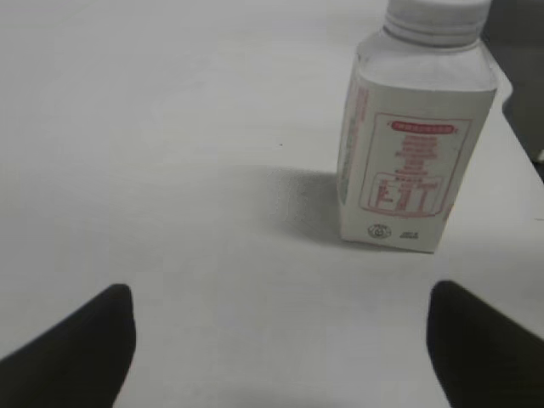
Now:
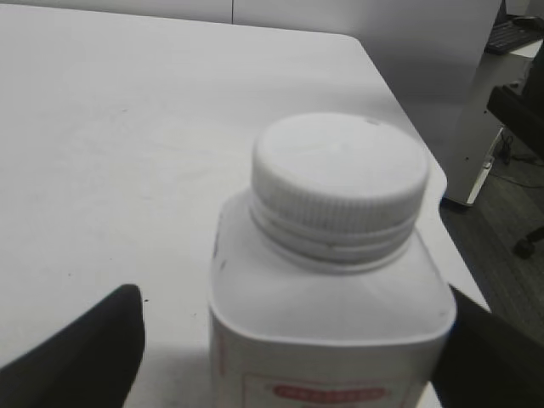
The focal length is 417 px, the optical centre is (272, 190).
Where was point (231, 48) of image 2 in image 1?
out of view
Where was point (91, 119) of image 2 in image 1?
[217, 37]
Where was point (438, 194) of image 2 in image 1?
[504, 100]
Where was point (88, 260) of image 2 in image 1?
[235, 122]
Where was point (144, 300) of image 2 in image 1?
[277, 146]
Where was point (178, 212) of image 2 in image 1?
[292, 100]
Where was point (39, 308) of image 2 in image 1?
[211, 144]
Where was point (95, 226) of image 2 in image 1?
[235, 104]
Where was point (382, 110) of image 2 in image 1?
hidden
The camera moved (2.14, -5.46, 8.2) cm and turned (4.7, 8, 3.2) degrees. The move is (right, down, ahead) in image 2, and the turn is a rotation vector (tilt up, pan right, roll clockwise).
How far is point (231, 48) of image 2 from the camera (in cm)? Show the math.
Match in image 1: out of view, so can't triangulate
Depth ≈ 50.3 cm
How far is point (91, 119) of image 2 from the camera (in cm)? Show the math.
Match in image 1: (217, 37)
Lens distortion: small
With the camera's turn undone = (217, 37) rotated by (-4.7, -8, -3.2) degrees = (151, 76)
Disparity in x = 151 - 91 = 60 px
Pixels from centre = 151 - 272 = -121 px
Depth = (focal length × move right - pixels from centre × move ahead) / disparity = (417 × 2.14 - (-121) × 8.2) / 60 = (892.38 - (-992.2)) / 60 = 1884.58 / 60 = 31.4 cm
